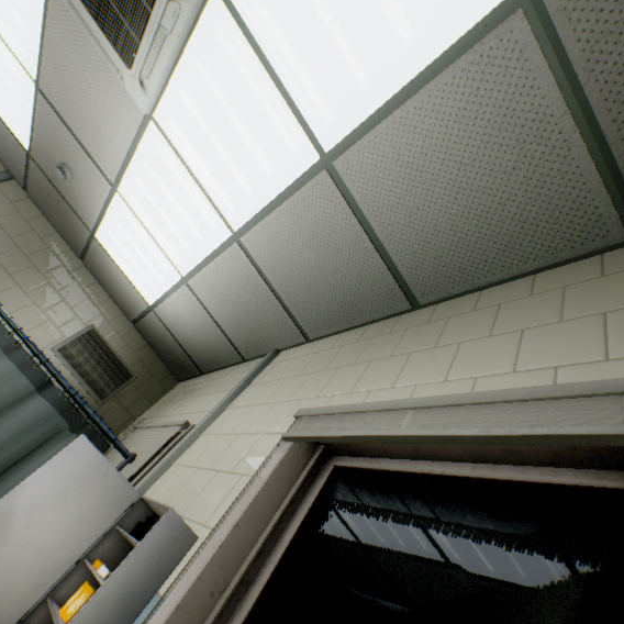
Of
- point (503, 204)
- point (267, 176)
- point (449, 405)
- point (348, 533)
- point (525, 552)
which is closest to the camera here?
point (525, 552)

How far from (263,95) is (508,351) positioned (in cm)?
173

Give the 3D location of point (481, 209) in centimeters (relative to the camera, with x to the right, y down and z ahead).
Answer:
(77, -47, 159)

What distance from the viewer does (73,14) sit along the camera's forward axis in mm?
2197

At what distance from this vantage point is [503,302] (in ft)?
5.20

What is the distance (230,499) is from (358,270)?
54.4 inches

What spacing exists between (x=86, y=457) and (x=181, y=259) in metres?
1.90

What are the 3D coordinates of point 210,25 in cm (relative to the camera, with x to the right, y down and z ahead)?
(-53, -150, 179)

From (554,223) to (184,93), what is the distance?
2.16m

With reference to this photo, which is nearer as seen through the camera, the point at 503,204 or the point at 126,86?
the point at 503,204

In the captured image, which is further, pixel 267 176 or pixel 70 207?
pixel 70 207

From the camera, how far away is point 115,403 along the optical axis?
14.0ft

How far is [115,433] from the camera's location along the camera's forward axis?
13.8ft

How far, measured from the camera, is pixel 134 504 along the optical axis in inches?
65.1

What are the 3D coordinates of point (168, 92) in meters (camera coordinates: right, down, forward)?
(-0.91, -1.39, 2.19)

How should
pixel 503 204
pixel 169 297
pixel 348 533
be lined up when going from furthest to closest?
pixel 169 297 > pixel 503 204 > pixel 348 533

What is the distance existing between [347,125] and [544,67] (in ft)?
2.65

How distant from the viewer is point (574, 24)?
113 centimetres

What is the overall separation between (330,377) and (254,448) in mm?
551

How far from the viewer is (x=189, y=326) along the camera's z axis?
12.4 feet

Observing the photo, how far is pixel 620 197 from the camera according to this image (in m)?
1.32

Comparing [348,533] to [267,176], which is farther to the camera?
[267,176]

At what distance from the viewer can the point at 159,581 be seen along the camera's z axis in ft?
4.32
